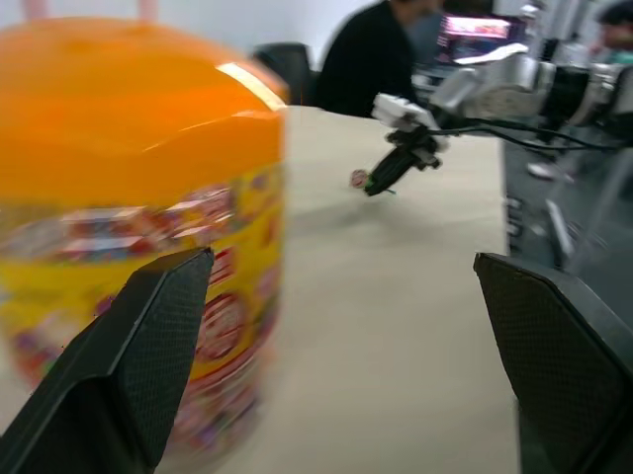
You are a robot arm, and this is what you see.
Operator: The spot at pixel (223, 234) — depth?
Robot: Estimated at 13.1 centimetres.
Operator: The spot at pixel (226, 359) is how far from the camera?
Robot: That's 16.3 centimetres.
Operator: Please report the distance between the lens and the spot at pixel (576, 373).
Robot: It's roughly 6.4 centimetres from the lens.
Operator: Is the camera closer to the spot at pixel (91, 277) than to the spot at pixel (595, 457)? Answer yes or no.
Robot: no
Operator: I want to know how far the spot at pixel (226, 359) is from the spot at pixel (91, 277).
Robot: Somewhere around 6.7 centimetres.
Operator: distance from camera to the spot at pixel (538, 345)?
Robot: It's about 7.4 centimetres away.
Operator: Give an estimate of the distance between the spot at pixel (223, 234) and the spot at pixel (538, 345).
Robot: Approximately 9.6 centimetres.
